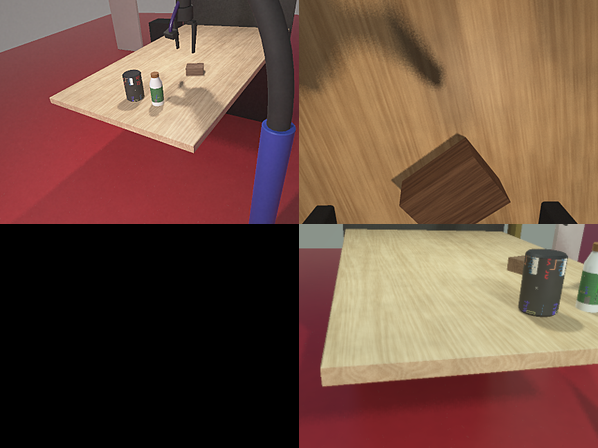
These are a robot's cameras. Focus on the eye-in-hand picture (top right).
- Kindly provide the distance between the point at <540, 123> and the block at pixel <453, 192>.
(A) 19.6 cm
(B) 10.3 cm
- B
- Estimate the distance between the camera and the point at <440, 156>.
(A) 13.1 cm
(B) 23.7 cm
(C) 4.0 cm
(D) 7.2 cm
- B
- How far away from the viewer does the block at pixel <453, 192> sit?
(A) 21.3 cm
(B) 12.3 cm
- A
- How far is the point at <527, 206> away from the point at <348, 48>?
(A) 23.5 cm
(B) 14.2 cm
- A
